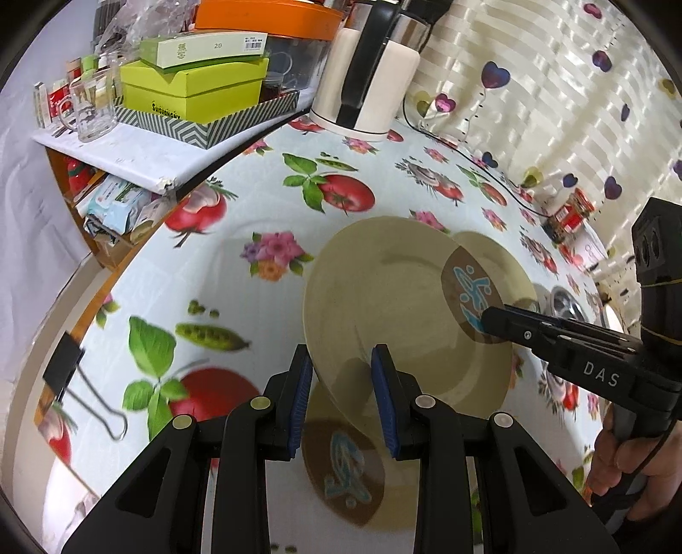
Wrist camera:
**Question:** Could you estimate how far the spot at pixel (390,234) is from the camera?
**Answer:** ~16.5 cm

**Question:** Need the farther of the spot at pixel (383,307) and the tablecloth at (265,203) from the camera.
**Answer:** the tablecloth at (265,203)

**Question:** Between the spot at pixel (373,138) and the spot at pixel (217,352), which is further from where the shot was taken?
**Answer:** the spot at pixel (373,138)

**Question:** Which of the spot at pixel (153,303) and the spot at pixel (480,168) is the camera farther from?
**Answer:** the spot at pixel (480,168)

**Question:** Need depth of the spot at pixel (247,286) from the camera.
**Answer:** ~18.8 cm

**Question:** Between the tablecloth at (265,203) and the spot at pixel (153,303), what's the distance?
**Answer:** ~13.8 cm

